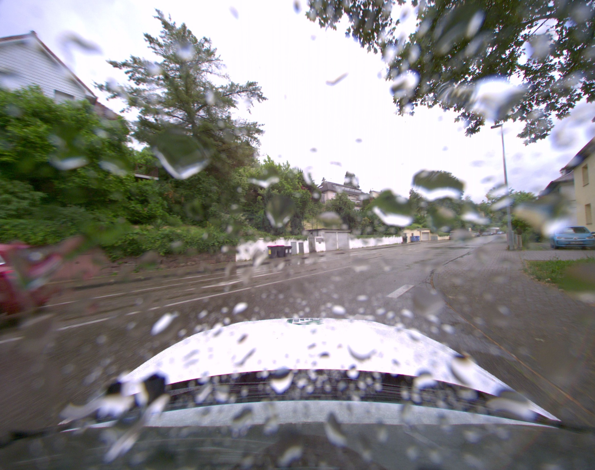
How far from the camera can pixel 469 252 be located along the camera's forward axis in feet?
54.6

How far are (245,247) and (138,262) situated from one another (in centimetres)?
681

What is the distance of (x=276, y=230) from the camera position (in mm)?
20153

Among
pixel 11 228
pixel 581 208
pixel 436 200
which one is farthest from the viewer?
pixel 436 200

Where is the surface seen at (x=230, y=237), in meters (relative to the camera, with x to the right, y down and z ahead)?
(-5.06, 0.26, 15.87)

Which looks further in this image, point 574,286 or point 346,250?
point 346,250

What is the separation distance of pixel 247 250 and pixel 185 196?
668cm

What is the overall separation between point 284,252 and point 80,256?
1271cm

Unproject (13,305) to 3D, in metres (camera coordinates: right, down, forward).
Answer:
(-5.29, 1.30, 4.08)

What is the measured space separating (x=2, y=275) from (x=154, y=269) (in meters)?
8.92

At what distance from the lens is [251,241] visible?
17618mm

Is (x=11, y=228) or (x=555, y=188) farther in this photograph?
(x=555, y=188)

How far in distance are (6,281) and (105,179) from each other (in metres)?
11.1

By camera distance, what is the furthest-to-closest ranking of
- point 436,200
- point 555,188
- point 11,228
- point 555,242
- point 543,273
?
1. point 436,200
2. point 555,188
3. point 555,242
4. point 11,228
5. point 543,273

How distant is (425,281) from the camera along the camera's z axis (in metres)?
6.86

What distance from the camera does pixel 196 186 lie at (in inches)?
710

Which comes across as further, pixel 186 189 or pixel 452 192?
pixel 452 192

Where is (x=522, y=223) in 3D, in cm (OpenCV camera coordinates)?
(2485, -108, 2502)

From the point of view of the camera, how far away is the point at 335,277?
7.81m

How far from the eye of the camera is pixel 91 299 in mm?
10419

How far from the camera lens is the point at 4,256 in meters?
4.15

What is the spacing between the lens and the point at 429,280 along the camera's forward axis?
6880 mm

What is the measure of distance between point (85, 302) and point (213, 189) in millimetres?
11474
